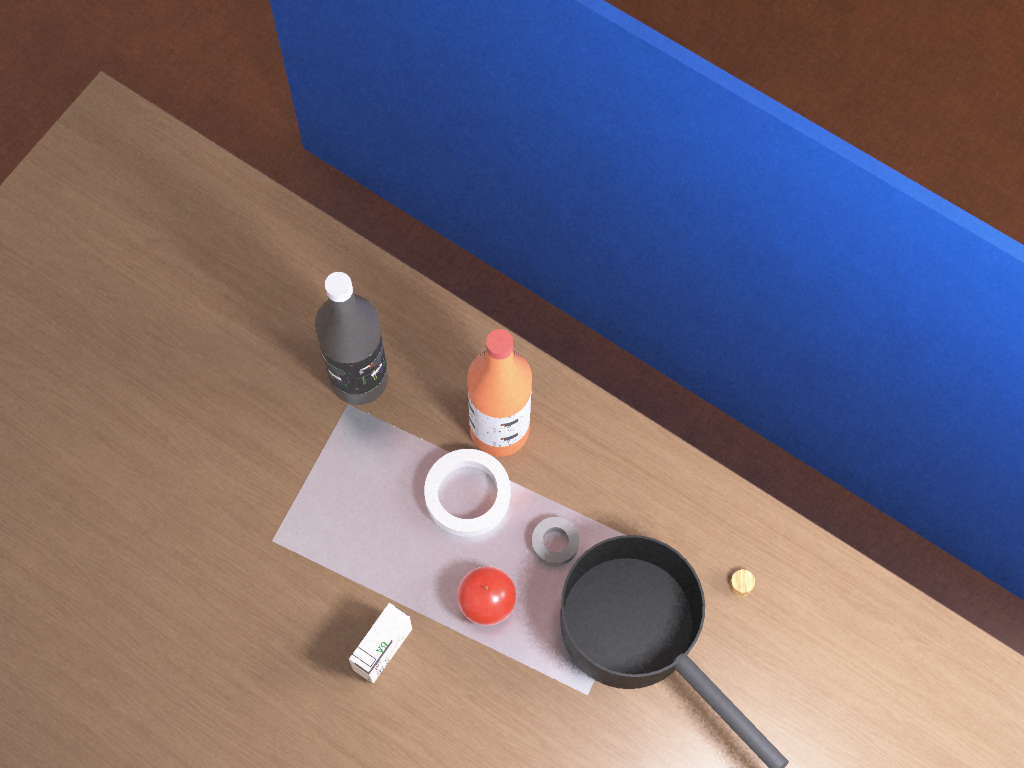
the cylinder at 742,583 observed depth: 7 feet.
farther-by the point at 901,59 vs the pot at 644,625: 4 feet.
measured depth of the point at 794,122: 7 feet.
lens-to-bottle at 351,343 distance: 7 feet.
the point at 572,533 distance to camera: 7 feet.
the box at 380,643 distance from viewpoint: 7 feet.
